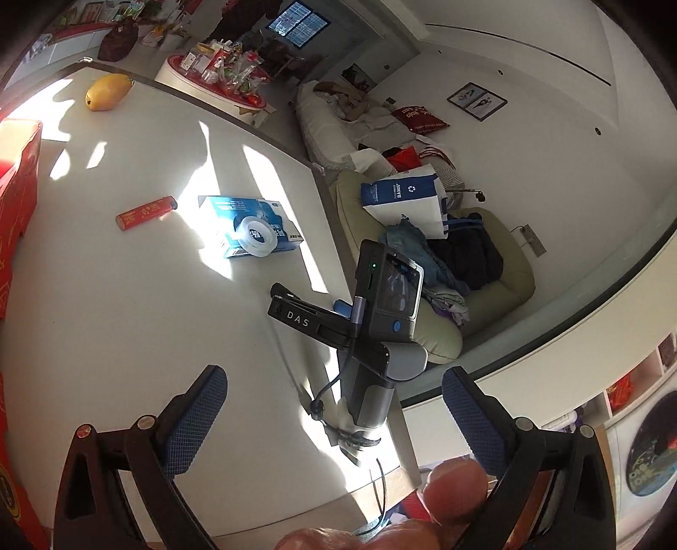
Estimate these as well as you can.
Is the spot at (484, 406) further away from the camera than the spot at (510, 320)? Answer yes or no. no
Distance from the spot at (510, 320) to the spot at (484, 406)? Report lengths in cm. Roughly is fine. about 152 cm
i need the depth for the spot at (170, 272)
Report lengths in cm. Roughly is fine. about 21 cm
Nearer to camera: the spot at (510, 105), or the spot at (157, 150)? the spot at (157, 150)
